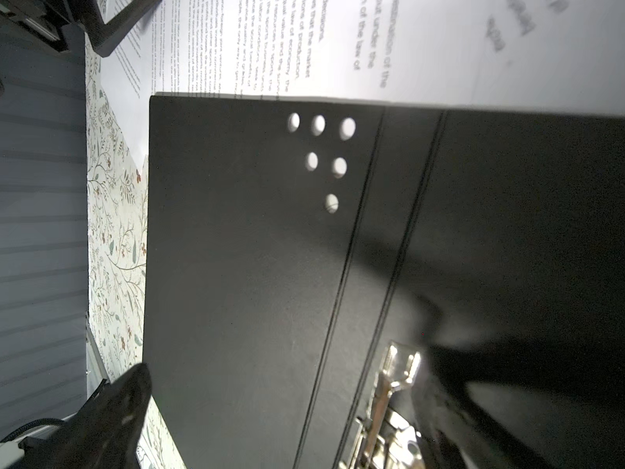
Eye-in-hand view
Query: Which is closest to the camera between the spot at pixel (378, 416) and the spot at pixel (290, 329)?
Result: spot at pixel (378, 416)
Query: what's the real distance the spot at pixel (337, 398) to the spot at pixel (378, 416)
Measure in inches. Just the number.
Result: 0.8
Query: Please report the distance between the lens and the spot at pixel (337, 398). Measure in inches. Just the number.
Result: 4.9
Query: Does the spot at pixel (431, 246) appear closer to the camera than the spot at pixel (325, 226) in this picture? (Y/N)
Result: Y
